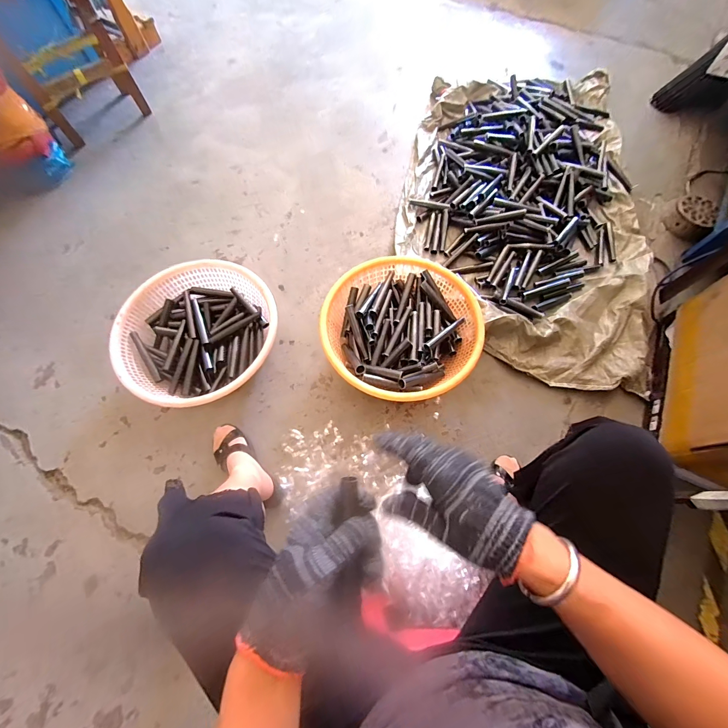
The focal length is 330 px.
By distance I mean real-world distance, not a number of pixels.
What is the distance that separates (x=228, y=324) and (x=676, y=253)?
1.42 m

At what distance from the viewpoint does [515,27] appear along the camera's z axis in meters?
1.53

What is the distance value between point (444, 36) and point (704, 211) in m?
1.34

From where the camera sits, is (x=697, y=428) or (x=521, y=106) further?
(x=521, y=106)

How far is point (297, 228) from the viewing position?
110.5 centimetres

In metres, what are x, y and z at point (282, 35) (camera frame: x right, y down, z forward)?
(-0.379, -1.534, 1.517)

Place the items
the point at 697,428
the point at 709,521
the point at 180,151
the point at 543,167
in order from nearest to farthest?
1. the point at 697,428
2. the point at 709,521
3. the point at 543,167
4. the point at 180,151

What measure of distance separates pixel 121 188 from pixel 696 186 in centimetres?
196.7

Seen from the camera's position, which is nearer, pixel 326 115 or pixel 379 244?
pixel 379 244

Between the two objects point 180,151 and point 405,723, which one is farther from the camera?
point 180,151

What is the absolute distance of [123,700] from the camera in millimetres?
639

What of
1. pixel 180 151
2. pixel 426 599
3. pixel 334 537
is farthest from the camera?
pixel 180 151

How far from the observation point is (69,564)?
72.9 centimetres

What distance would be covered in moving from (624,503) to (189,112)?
1.81 meters

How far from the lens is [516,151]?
1.08 m

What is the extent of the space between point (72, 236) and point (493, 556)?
1412mm

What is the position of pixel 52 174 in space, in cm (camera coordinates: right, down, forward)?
(-105.5, -64.4, 110.2)

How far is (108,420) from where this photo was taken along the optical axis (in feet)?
2.80

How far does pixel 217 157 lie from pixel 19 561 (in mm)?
1304

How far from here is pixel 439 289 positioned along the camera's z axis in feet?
2.97

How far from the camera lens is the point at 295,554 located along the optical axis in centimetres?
26.7

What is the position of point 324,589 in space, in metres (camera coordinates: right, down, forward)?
(-0.031, 0.175, 0.253)

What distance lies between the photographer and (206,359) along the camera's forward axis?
2.815 feet
